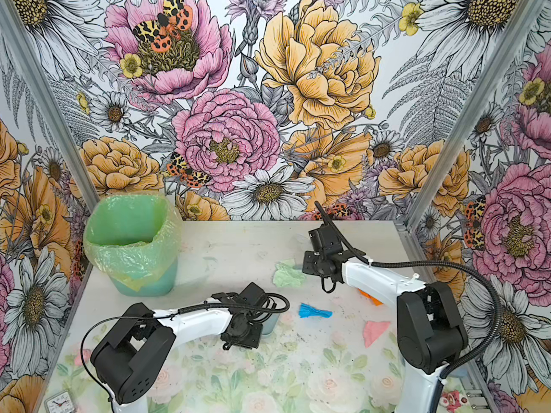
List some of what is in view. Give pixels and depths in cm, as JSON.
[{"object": "green bin with bag", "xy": [129, 237], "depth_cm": 106.0}]
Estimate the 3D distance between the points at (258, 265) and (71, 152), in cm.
69.2
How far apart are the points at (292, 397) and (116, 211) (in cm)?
71.3
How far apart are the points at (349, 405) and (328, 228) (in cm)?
45.9
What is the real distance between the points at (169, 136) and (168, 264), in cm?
40.2
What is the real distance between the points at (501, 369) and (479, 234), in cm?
37.1
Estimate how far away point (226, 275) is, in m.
1.087
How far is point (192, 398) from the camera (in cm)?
82.9
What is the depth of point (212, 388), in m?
0.847
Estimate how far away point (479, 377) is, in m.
0.925
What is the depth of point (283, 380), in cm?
86.3
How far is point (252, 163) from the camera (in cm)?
106.9
